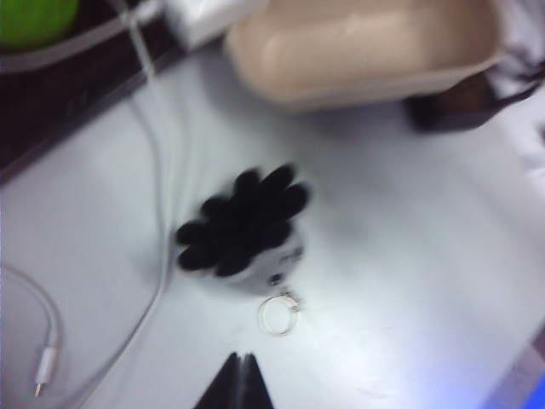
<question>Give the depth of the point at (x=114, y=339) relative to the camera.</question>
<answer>~23.0 cm.</answer>
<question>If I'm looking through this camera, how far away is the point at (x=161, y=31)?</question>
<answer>~26.0 cm.</answer>
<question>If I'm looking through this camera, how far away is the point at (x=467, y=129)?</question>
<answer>~34.0 cm.</answer>
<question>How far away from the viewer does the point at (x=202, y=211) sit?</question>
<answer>~25.6 cm.</answer>
